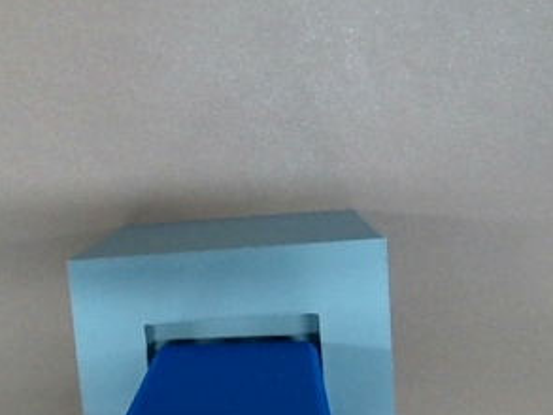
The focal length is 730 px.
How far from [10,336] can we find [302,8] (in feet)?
0.559

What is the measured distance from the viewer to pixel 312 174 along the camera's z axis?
0.919ft

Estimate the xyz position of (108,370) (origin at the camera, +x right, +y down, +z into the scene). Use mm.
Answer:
(-48, 47, 206)

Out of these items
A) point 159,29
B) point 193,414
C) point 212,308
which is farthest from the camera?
point 159,29

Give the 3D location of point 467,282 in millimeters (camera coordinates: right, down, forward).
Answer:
(75, 29, 285)

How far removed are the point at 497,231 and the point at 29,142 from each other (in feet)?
0.602

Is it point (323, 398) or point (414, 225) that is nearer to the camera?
point (323, 398)

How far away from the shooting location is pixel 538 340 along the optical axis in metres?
0.288

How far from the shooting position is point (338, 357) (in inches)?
8.15

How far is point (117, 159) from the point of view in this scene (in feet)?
0.913

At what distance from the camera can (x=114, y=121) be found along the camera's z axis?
277mm

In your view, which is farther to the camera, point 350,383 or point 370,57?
point 370,57

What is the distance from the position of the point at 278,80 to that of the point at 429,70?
0.057 m

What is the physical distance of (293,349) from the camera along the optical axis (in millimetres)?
198

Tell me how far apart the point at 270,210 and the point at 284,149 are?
2.4 centimetres

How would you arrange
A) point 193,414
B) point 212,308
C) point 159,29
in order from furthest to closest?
point 159,29 > point 212,308 > point 193,414

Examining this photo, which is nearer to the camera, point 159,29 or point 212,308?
point 212,308

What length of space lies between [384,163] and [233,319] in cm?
10.3

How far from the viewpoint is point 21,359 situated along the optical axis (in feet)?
0.938

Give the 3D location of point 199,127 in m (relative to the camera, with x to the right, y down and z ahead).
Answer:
(-0.029, -0.030, 0.278)

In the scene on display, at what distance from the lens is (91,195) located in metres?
0.280

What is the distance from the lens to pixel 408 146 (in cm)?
27.9

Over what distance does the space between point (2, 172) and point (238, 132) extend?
9.1 cm
